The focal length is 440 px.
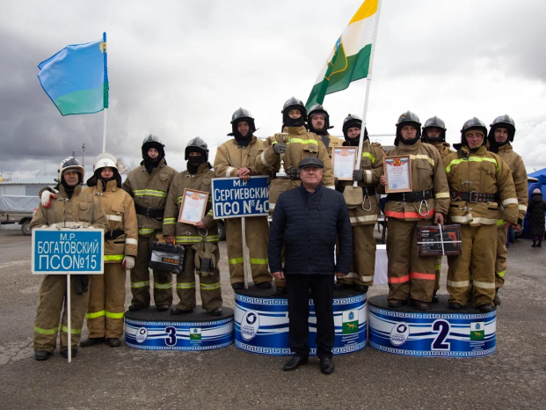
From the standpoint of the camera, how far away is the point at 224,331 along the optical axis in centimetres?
558

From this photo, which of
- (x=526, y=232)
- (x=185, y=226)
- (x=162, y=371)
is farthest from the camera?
(x=526, y=232)

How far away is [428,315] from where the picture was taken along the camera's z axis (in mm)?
5168

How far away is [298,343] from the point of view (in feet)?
16.1

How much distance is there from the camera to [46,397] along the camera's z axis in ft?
13.9

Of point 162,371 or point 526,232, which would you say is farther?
point 526,232

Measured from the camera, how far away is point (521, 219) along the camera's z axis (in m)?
5.50

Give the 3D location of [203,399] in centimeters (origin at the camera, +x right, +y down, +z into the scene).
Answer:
(-65, 183, 417)

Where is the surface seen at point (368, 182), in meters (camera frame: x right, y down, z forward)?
(1.24, -0.29, 5.69)

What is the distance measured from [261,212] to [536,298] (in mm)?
5895

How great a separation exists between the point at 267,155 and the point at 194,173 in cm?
123

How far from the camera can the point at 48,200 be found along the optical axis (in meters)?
5.33

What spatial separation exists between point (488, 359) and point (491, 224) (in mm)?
1576

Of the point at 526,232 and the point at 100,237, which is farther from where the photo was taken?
the point at 526,232

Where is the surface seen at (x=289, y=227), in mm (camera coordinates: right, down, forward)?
(182, 243, 4783)

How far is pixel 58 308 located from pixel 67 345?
0.46 m

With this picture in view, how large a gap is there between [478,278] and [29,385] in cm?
513

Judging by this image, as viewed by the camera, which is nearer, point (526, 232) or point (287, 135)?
point (287, 135)

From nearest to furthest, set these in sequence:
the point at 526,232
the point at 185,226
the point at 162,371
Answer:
the point at 162,371 → the point at 185,226 → the point at 526,232

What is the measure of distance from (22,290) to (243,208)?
20.6ft

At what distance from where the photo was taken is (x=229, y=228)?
19.1ft

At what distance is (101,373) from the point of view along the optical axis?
15.7 ft

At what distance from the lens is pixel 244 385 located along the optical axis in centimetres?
444
